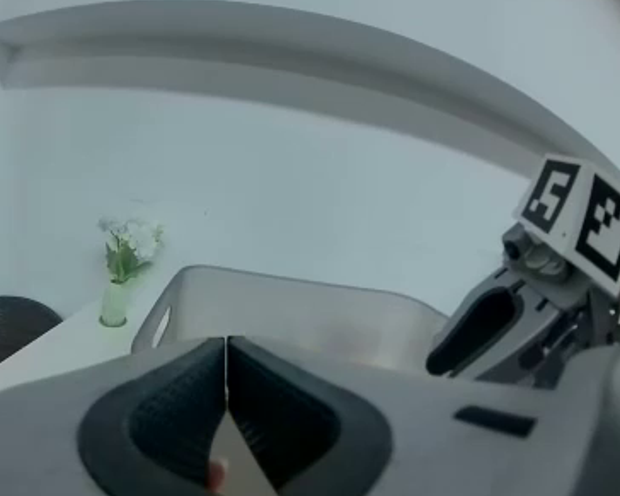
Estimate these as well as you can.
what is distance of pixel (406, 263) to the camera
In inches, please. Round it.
about 28 inches

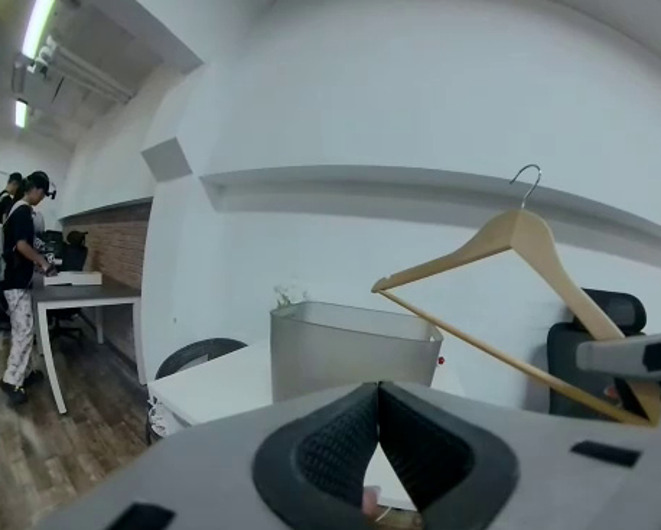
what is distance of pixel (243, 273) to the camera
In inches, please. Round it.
about 43 inches

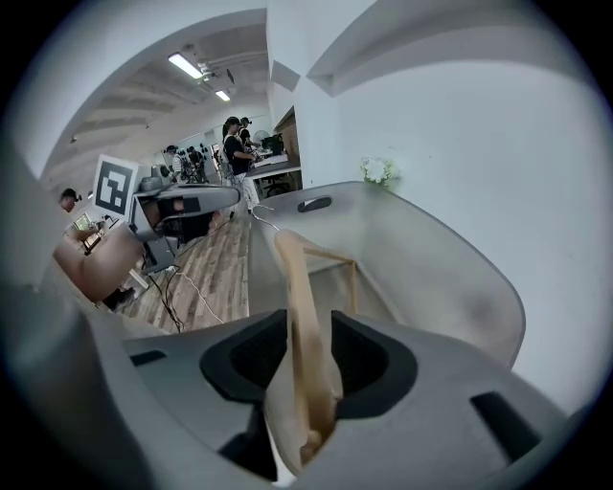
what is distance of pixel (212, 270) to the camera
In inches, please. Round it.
about 57 inches

